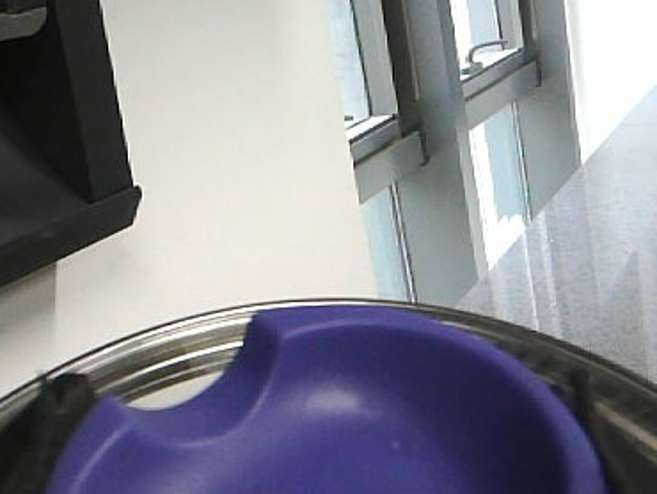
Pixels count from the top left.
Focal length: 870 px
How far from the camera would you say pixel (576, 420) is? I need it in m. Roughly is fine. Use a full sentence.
Relative to the camera, pixel (576, 420) sits at a depth of 0.10 meters.
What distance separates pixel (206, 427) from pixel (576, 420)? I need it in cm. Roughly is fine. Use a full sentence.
The distance separating pixel (206, 427) and pixel (576, 420) is roughly 4 centimeters.
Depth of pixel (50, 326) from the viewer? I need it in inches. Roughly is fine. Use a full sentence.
Pixel (50, 326) sits 21 inches from the camera.
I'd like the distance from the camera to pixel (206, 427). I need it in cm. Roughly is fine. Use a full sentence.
From the viewpoint of this photo, pixel (206, 427) is 11 centimeters away.
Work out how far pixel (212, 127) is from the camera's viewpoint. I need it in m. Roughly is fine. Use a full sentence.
Relative to the camera, pixel (212, 127) sits at a depth of 0.65 meters.
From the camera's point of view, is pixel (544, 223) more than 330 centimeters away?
No
